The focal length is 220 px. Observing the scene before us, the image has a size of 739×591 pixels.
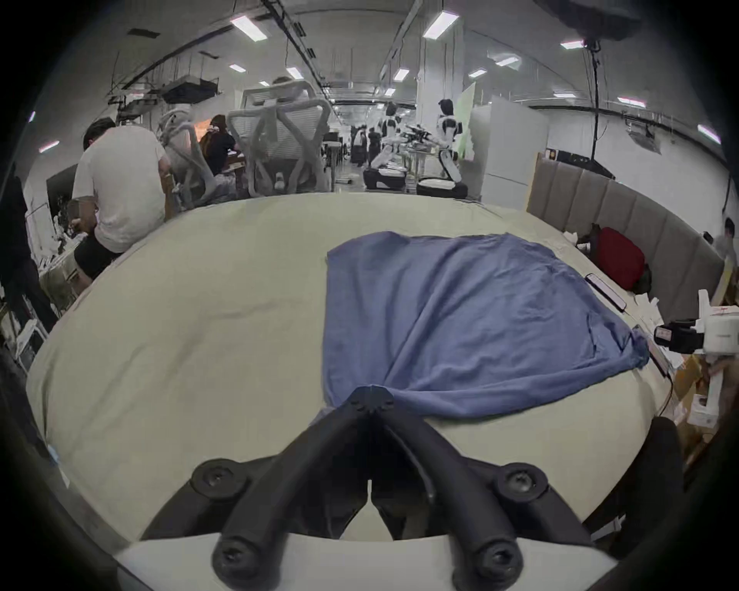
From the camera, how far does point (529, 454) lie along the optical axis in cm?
13.8

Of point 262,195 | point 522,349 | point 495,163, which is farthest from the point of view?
point 495,163

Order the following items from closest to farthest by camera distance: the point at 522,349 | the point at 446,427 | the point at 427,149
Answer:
the point at 446,427 → the point at 522,349 → the point at 427,149

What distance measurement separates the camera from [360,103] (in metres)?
4.867

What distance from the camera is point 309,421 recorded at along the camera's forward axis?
0.173m

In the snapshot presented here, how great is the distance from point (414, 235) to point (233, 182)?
146.3cm

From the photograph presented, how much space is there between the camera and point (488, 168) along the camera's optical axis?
248.4cm

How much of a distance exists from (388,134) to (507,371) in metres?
3.807

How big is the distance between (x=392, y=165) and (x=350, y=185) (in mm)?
847

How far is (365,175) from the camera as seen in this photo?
3.321 meters

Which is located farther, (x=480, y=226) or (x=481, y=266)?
(x=480, y=226)

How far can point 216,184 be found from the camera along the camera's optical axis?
112.2cm

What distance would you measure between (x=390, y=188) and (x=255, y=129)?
302.9cm

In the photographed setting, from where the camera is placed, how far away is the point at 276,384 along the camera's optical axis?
201 mm

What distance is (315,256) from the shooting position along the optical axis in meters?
0.420

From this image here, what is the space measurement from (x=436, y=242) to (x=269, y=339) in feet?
1.314

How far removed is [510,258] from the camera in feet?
1.460

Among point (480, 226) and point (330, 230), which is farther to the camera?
point (480, 226)

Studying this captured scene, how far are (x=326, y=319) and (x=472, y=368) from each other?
19.0 centimetres

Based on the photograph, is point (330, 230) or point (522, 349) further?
point (330, 230)

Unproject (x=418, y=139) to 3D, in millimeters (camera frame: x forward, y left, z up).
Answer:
(2573, -690, 2232)

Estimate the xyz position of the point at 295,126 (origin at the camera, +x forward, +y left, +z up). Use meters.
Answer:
(0.779, 0.344, 0.783)

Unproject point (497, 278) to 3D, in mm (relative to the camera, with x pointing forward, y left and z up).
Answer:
(380, -248, 34)
